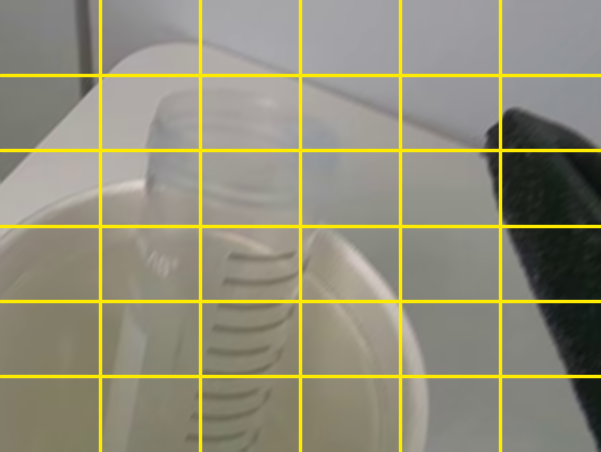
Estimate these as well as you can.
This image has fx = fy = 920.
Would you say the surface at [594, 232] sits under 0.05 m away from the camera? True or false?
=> false
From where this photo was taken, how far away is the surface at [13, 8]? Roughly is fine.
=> Relative to the camera, the surface at [13, 8] sits at a depth of 0.39 m.
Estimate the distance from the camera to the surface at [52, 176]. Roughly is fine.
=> Along the camera's viewing axis, the surface at [52, 176] is 0.31 m out.
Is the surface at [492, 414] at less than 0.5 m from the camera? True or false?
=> true
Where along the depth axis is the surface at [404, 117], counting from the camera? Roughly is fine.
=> From the look of it, the surface at [404, 117] is 0.34 m from the camera.
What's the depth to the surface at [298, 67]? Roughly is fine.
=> The depth of the surface at [298, 67] is 0.34 m.
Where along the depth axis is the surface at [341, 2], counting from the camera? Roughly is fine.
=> Measured from the camera, the surface at [341, 2] is 0.31 m away.
